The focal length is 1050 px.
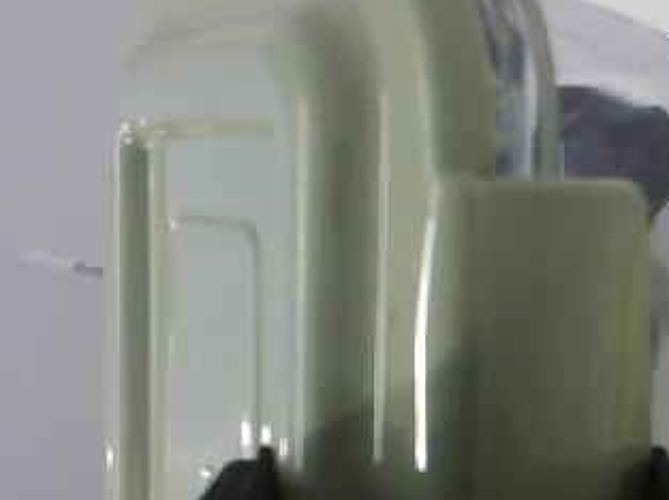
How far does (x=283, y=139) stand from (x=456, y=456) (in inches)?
1.58

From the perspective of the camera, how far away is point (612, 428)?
0.336ft

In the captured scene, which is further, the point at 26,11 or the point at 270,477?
the point at 26,11

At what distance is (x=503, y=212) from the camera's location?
0.323 ft

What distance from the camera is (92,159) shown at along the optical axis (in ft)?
3.615

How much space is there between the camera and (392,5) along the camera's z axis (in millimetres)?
107

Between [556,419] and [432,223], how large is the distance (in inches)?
0.89

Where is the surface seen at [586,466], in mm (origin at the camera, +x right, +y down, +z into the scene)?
(25, 21, 101)

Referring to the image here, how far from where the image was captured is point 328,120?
0.110 metres

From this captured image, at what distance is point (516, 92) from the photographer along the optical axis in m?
0.105

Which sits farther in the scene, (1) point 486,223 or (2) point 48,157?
(2) point 48,157

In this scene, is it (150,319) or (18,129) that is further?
(18,129)

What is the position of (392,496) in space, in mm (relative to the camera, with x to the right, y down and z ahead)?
(6, 24, 102)

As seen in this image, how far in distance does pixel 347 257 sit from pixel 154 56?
0.204 ft

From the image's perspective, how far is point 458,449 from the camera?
0.098 m

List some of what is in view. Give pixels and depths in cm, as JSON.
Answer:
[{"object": "lunch box", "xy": [400, 360], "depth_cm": 10.2}]

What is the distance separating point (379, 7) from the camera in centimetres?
10.9

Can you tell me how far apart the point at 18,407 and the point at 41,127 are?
27.5cm
